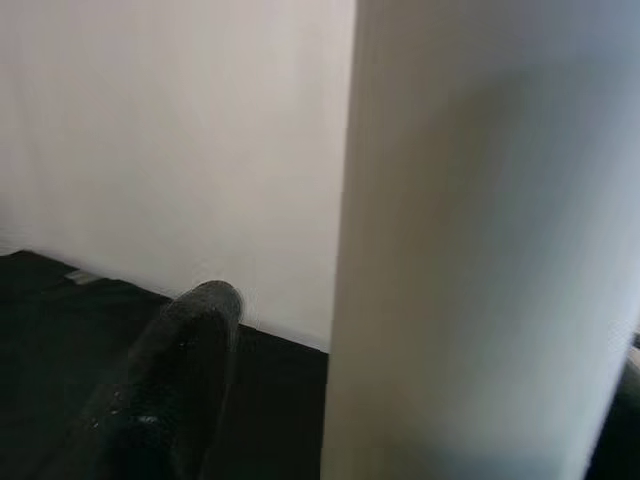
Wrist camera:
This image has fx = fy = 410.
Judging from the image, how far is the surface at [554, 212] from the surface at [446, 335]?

1.8 centimetres

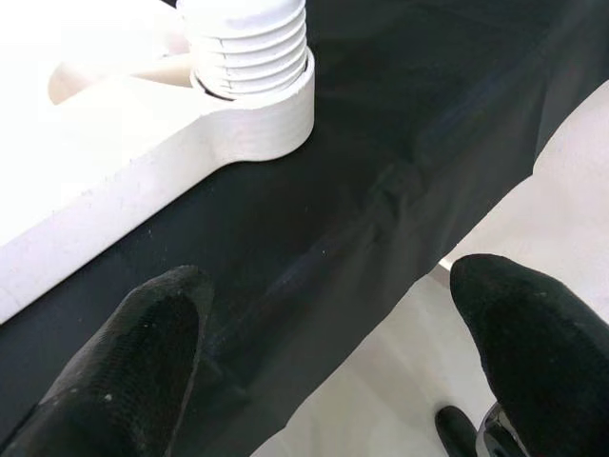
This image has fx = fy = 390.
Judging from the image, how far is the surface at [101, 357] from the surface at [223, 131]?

18.1 centimetres

